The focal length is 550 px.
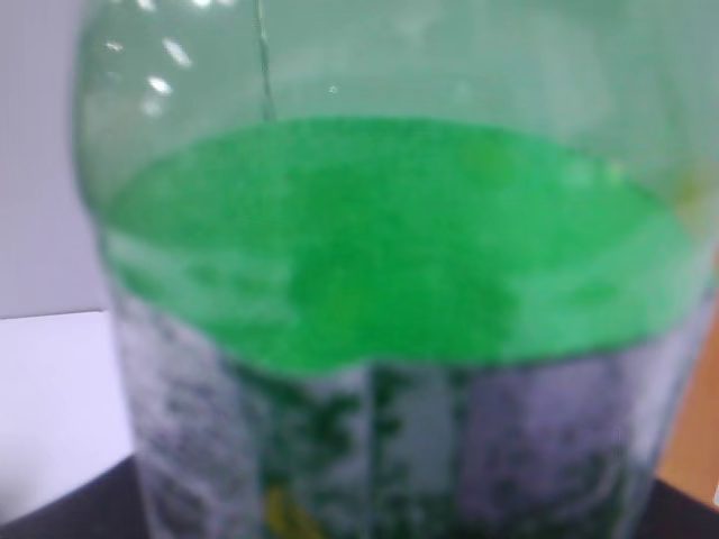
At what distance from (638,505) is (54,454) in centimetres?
24.3

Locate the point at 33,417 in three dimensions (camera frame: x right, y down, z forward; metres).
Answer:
(-0.152, 0.075, 0.257)

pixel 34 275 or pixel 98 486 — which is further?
pixel 34 275

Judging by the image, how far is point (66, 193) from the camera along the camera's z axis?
0.344 metres

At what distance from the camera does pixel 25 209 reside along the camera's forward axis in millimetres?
344

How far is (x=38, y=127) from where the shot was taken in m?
0.324

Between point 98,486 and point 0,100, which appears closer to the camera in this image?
point 98,486

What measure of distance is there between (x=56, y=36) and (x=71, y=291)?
161 millimetres

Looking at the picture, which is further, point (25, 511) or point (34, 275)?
point (34, 275)

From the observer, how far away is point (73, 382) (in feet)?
0.914

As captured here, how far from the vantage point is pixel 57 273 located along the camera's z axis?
365 mm

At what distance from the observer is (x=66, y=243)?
35.8 centimetres

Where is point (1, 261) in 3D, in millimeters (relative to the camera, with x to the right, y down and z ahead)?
(-230, 4, 355)

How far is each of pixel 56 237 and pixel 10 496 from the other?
18.2 centimetres

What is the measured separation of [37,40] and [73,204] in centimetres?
9.7

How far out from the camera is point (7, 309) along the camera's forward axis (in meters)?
0.369

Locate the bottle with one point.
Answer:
(382, 247)

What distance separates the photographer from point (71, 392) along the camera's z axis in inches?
10.73
